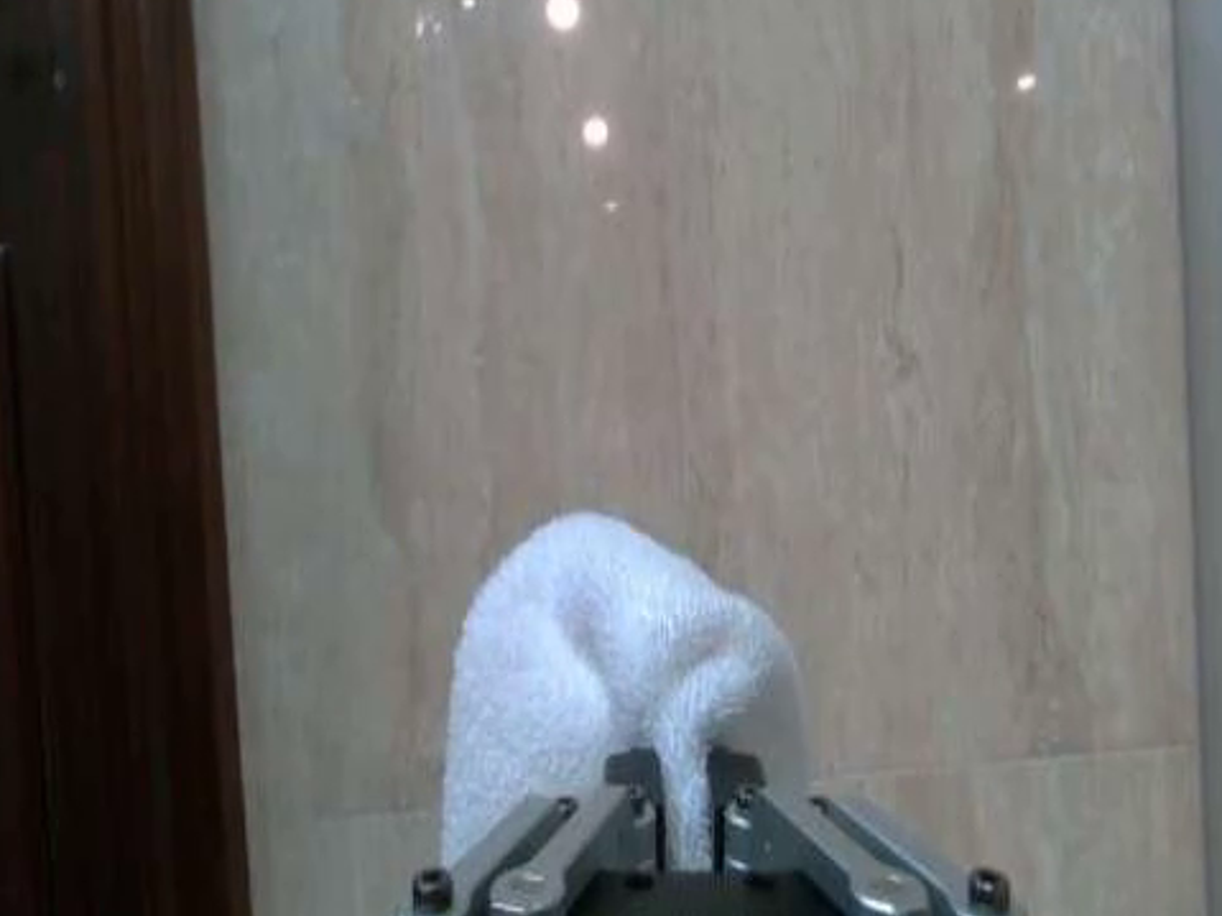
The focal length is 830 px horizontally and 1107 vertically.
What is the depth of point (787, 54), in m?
0.426
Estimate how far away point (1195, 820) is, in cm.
41.1
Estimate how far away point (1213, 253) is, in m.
0.393
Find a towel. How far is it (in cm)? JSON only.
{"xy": [611, 682], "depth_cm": 21.1}
